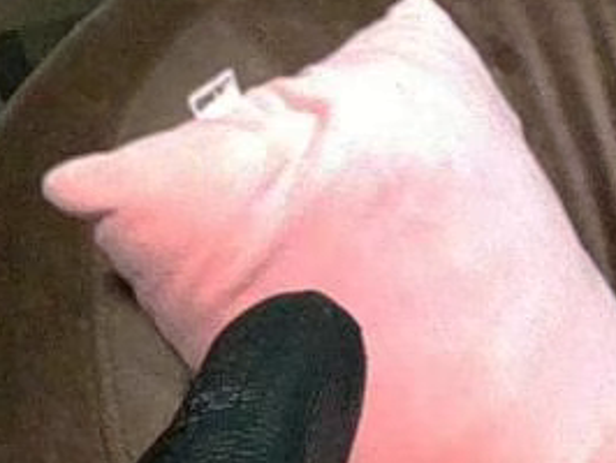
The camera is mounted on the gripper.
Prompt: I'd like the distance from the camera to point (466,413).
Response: 42.9 centimetres

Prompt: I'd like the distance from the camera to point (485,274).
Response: 45.6 centimetres

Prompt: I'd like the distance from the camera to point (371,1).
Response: 63.2 centimetres

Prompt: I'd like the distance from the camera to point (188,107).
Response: 56.0 centimetres

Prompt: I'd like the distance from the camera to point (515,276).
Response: 46.6 centimetres

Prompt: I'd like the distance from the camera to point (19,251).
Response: 49.4 centimetres

